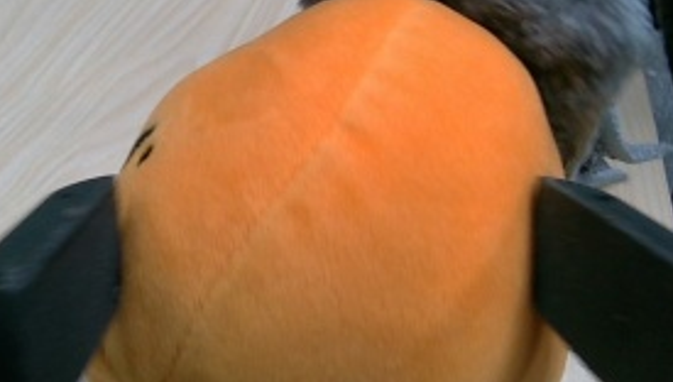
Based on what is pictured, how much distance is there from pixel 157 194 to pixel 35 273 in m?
0.029

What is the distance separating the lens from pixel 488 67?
0.113 meters

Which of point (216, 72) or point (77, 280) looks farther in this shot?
point (216, 72)

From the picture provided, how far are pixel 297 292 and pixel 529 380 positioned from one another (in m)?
0.048

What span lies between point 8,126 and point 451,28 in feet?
0.716

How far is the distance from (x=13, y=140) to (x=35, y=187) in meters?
0.035

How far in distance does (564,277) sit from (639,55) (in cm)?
7.8

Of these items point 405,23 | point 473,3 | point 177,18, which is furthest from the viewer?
point 177,18

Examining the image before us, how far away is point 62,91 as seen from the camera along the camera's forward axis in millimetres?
257

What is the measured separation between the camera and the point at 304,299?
7.8 centimetres

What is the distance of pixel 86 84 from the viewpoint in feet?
0.860

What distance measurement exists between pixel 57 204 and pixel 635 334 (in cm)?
8.4

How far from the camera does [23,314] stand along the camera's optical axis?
2.23 inches

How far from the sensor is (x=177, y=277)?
80mm

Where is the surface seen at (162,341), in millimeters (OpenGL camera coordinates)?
(-27, -23, -79)

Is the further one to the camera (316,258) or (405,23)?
(405,23)

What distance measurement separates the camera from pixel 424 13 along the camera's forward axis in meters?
0.115

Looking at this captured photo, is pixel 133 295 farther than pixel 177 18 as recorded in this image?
No

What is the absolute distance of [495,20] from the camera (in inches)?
5.32

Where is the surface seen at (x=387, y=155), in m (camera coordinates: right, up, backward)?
(0.009, 0.007, -0.098)

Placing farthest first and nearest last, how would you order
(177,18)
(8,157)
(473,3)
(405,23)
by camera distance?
(177,18) > (8,157) > (473,3) > (405,23)

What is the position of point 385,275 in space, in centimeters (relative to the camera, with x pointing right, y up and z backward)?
(0.8, -1.4, -8.8)

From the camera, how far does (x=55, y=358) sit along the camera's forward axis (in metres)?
0.064
